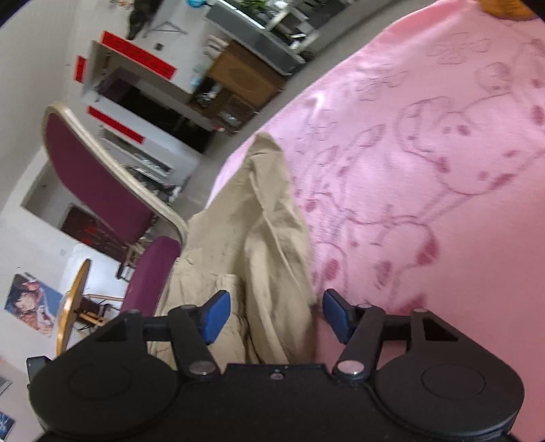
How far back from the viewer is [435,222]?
0.384 feet

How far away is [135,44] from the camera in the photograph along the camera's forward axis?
1711 millimetres

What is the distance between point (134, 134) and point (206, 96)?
1758 millimetres

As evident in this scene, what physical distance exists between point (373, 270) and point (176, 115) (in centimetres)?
415.8

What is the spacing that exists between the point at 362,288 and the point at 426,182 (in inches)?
2.95

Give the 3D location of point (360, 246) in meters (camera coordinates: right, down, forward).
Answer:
(0.051, 0.007, 0.154)

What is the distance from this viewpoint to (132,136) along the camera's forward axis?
3.058 meters

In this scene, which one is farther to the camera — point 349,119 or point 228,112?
point 228,112

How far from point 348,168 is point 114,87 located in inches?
158.18

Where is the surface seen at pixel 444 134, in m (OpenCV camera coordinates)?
(0.107, -0.066, 0.129)

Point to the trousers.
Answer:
[266, 238]

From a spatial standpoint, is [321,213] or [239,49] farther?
[239,49]

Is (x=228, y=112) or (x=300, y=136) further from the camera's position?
(x=228, y=112)

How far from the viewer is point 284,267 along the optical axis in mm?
153

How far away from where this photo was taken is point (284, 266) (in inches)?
6.02

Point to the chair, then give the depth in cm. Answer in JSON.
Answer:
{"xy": [95, 180], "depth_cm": 47.4}

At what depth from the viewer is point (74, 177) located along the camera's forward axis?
503 mm

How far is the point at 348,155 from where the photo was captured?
0.663 ft

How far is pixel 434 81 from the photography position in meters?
0.148
